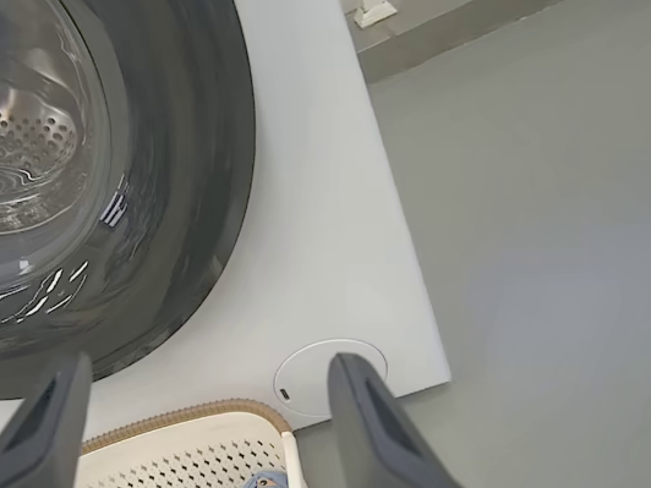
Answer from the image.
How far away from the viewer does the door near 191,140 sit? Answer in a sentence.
The depth is 361 mm.
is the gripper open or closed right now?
it's open
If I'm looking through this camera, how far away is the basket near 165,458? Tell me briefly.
About 538 mm from the camera.
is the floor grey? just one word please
yes
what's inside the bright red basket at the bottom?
the basket is cream with a tan rim, and something blue is in it
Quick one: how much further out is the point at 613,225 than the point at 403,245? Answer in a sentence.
That's about 232 mm.
